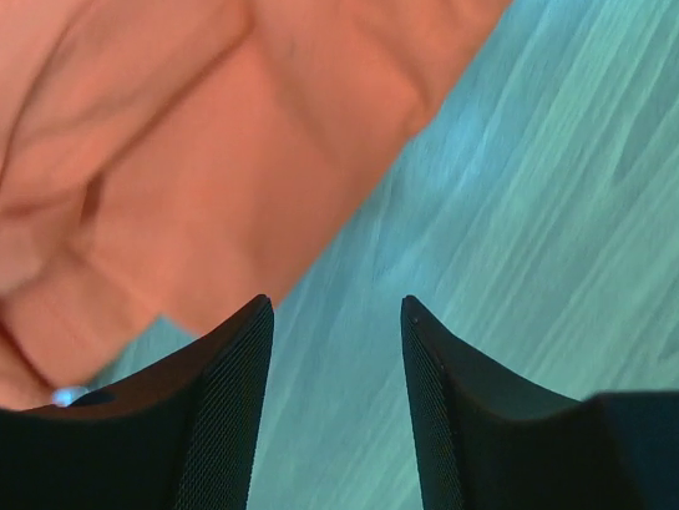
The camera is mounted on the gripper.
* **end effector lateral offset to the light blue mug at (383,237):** no light blue mug in view
